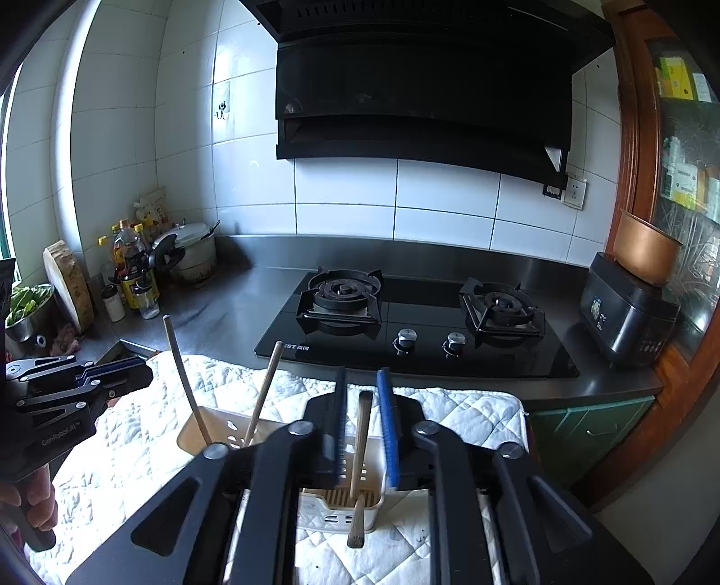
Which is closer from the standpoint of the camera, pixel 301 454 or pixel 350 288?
pixel 301 454

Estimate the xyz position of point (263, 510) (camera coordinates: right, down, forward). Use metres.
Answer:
(-0.022, 0.047, 0.048)

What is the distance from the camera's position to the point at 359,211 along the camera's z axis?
0.85 metres

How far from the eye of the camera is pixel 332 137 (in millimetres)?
686

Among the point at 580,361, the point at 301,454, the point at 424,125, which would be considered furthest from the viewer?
the point at 424,125

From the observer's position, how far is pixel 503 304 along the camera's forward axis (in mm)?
667

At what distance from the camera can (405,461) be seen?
0.230 ft

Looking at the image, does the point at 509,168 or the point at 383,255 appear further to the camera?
the point at 383,255

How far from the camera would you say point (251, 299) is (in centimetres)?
76.0

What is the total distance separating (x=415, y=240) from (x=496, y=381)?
52.5 cm

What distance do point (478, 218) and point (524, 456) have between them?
34.29 inches

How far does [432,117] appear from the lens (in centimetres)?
59.6

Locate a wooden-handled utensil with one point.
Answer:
(360, 443)

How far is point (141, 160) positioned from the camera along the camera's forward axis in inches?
28.97

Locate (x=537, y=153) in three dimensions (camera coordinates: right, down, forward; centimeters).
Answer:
(53.2, -45.6, 60.7)

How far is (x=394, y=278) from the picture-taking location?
0.89 metres

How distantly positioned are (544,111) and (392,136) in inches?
18.56

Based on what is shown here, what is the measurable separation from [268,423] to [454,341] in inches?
17.15
